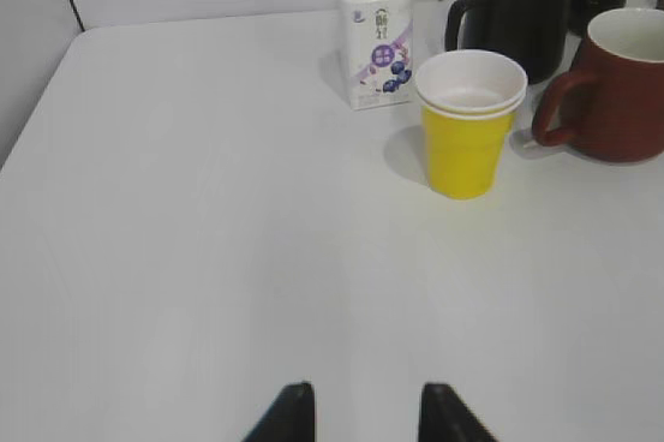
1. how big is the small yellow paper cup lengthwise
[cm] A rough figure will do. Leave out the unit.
10
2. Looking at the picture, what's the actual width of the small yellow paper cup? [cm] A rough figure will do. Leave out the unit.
6
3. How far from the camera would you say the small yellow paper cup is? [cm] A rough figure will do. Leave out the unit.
38
